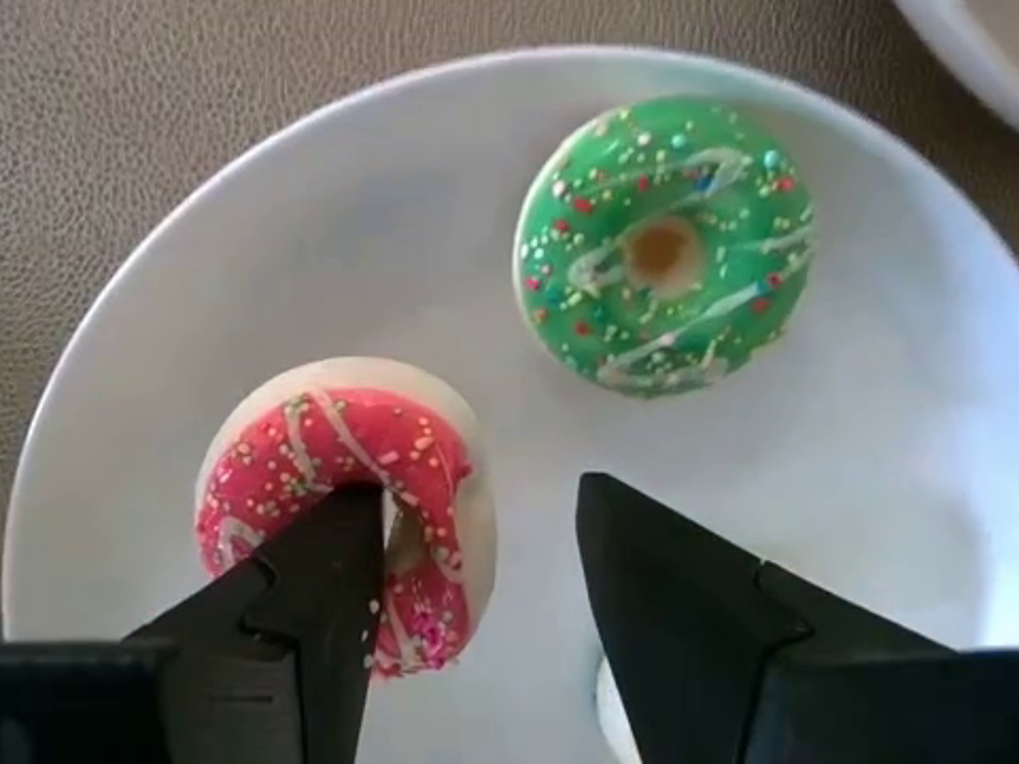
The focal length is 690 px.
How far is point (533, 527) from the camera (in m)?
0.14
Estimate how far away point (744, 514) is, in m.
0.14
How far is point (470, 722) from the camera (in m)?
0.15
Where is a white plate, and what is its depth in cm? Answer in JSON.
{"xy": [877, 455], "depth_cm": 14.2}
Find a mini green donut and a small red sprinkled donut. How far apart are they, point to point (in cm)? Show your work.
Mini green donut: pixel (665, 230), depth ≈ 11.5 cm
Small red sprinkled donut: pixel (353, 421), depth ≈ 9.5 cm
Difference across the image ≈ 5.9 cm
Depth difference = 11.5 − 9.5 = 2.0 cm
Total distance = √(difference across the image² + depth difference²) = √(5.9² + 2.0²) = 6.2 cm
